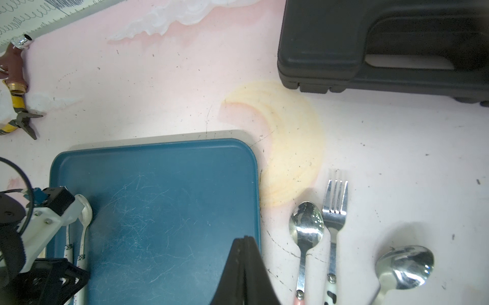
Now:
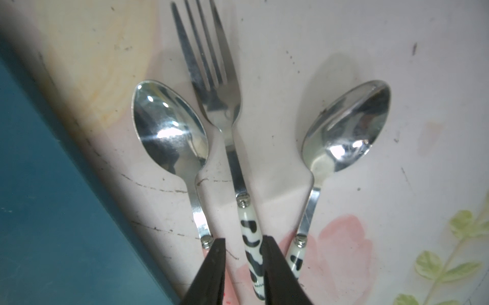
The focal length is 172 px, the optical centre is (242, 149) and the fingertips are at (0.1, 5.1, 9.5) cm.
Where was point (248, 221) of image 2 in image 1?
[332, 293]
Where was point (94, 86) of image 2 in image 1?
[276, 188]
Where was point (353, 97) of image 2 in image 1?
[411, 250]
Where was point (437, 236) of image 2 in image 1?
out of view
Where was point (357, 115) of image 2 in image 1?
[411, 260]
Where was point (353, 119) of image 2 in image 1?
[409, 261]
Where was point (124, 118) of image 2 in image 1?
[282, 206]
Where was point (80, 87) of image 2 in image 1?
[270, 187]
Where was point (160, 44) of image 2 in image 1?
[313, 185]
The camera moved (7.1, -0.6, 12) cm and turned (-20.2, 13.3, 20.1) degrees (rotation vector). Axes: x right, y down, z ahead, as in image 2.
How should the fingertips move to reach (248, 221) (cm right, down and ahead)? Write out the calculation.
Same point in image 1: (332, 293)
Lens distortion: small
With the camera's turn undone = (332, 293) rotated by (20.2, -13.3, -20.1) degrees = (300, 181)
Disparity in x = 300 − 248 = 52 px
Pixels from centre = 300 − 242 = 58 px
Depth = (focal length × move right − pixels from centre × move ahead) / disparity = (172 × 7.1 − 58 × 12) / 52 = (1221.2 − 696) / 52 = 525.2 / 52 = 10.1 cm
Right of the camera ≈ 0.4 cm
Down from the camera ≈ 4.0 cm
From the fingertips = (right, down, depth) − fingertips = (0.4, 4.0, 10.1) − (0.1, 5.1, 9.5) = (0.3, -1.1, 0.6) cm
Between the fingers? maybe
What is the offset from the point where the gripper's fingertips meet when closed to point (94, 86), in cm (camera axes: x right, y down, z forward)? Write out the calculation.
Same point in image 1: (276, 188)
Lens distortion: small
With the camera's turn undone = (276, 188) rotated by (20.2, -13.3, -20.1) degrees = (236, 121)
Disparity in x = 236 − 94 = 142 px
Pixels from centre = 236 − 242 = -6 px
Depth = (focal length × move right − pixels from centre × move ahead) / disparity = (172 × 7.1 − (-6) × 12) / 142 = (1221.2 − (-72)) / 142 = 1293.2 / 142 = 9.1 cm
Right of the camera ≈ -7.9 cm
Down from the camera ≈ -3.1 cm
From the fingertips = (right, down, depth) − fingertips = (-7.9, -3.1, 9.1) − (0.1, 5.1, 9.5) = (-8.0, -8.2, -0.4) cm
Between the fingers? no
